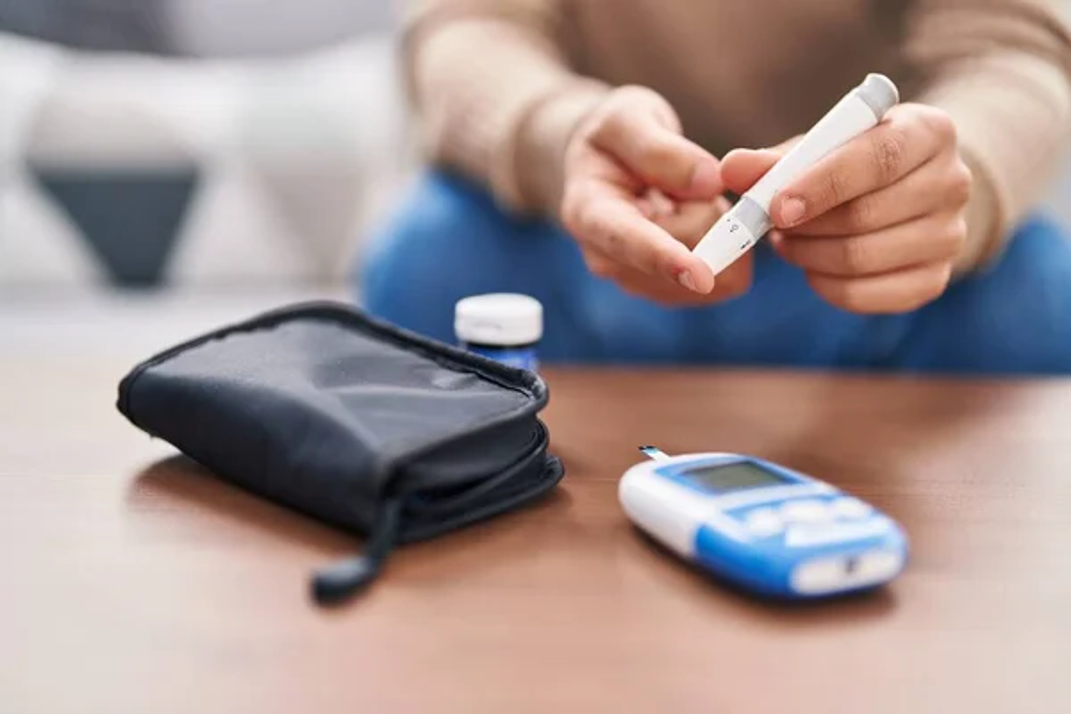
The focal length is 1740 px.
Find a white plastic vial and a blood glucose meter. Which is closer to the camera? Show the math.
White plastic vial: at (500, 327), depth: about 63.6 cm
Blood glucose meter: at (761, 525), depth: about 50.4 cm
Comparison: 50.4 < 63.6
Answer: blood glucose meter
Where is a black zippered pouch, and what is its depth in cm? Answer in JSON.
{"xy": [350, 427], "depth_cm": 53.8}
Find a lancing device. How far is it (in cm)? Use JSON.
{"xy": [791, 166], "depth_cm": 60.1}
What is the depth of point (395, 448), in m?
0.52
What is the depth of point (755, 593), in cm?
50.3
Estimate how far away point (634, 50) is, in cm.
88.4
